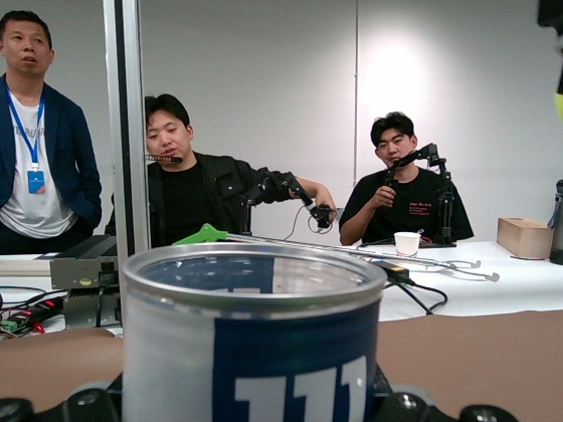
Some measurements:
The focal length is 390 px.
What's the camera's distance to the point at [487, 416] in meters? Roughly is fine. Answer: 0.1m
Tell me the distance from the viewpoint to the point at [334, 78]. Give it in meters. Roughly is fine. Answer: 3.7m
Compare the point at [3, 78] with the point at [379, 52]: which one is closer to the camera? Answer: the point at [3, 78]
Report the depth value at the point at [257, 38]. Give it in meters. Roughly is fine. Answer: 3.5m
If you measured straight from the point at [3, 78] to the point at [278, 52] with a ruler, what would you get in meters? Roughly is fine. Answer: 2.5m
